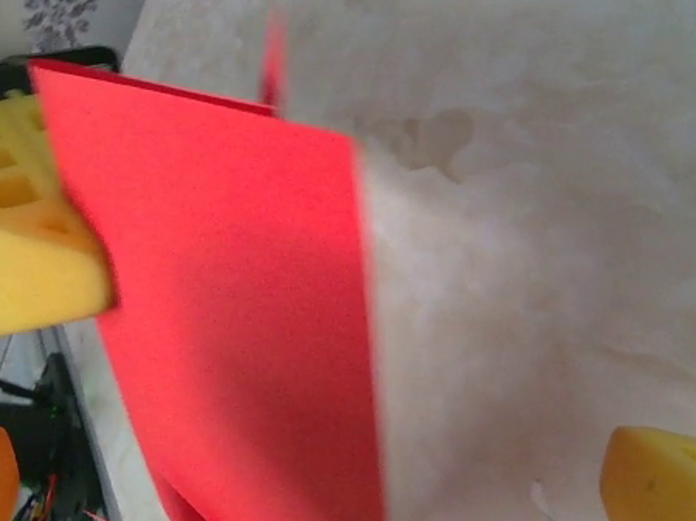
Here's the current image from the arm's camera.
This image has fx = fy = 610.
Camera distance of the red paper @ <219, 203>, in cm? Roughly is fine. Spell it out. Nine centimetres.
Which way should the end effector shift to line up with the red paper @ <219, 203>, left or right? Left.
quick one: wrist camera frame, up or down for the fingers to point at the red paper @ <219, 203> Up.
